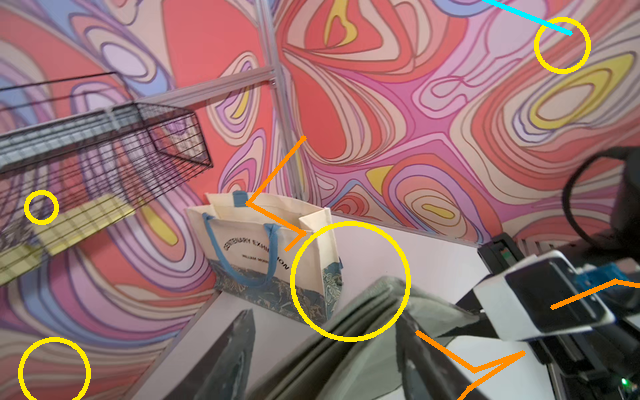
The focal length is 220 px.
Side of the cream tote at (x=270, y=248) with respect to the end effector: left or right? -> Left.
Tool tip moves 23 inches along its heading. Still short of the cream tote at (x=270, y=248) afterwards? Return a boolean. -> False
